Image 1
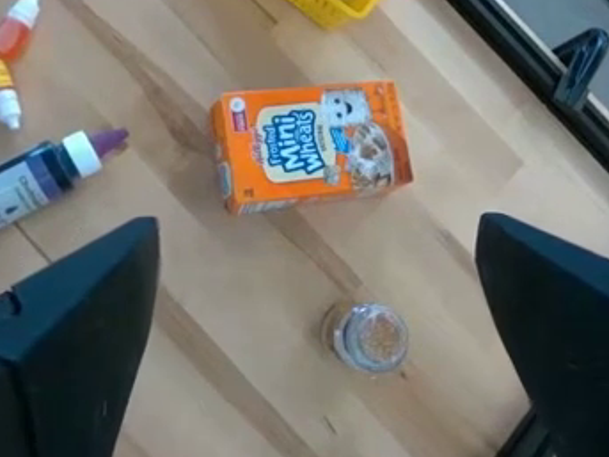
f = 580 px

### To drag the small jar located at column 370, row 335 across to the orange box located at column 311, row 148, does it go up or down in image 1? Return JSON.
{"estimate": "up"}

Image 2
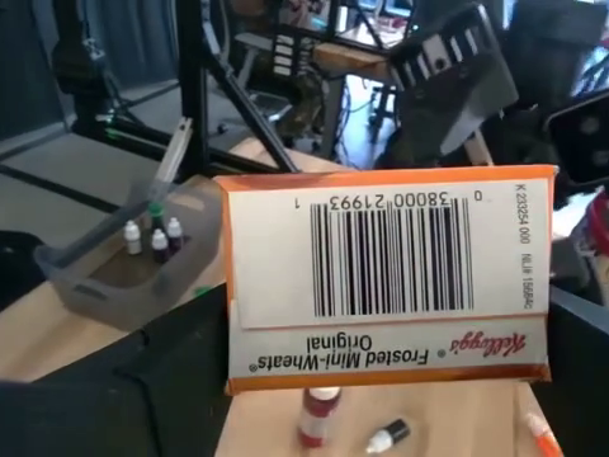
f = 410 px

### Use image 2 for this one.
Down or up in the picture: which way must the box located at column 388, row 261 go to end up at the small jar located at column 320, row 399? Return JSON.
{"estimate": "down"}

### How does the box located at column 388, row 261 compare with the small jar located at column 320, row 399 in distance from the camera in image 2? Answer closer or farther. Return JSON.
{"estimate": "closer"}

